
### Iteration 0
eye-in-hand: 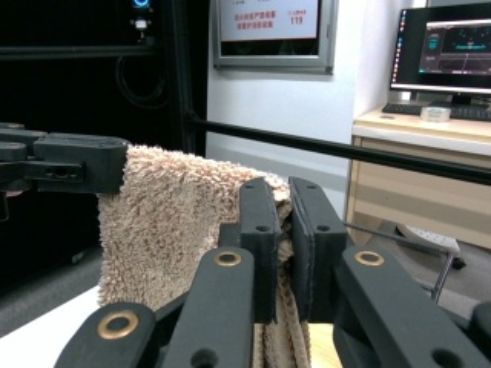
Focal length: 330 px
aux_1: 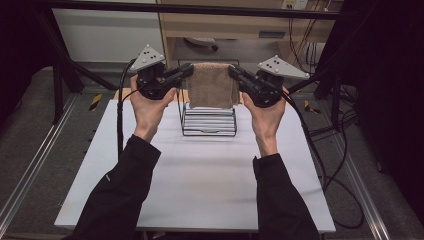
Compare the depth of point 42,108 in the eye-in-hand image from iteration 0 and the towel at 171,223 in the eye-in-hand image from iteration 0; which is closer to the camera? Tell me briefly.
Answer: The towel at 171,223 in the eye-in-hand image from iteration 0 is the nearer one.

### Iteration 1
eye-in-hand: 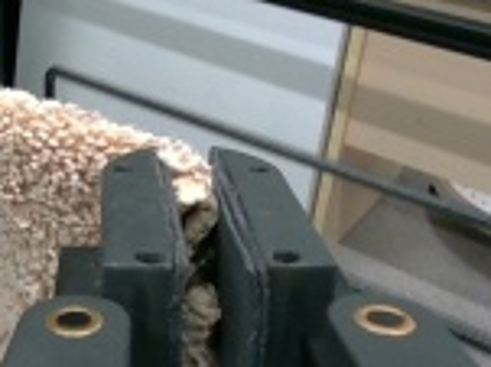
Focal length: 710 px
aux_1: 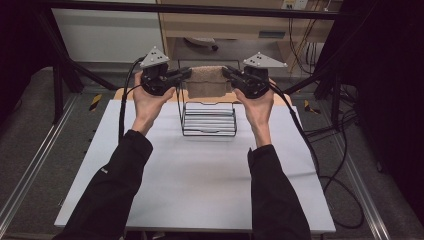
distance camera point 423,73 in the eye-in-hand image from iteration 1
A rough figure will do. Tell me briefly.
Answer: 5 ft.
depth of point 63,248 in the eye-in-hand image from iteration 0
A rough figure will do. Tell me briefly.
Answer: Somewhere near 5 ft.
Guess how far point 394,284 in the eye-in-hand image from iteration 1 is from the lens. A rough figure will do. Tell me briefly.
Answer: 5 ft.
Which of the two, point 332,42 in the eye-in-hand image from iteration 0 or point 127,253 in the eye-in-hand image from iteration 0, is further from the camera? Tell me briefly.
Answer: Looks like point 332,42 in the eye-in-hand image from iteration 0.
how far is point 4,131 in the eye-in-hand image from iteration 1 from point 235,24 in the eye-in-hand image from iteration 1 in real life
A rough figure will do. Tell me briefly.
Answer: roughly 5 ft
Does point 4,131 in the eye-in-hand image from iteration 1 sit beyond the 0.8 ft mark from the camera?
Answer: no
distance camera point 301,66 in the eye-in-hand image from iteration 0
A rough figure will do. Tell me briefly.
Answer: 5 ft.
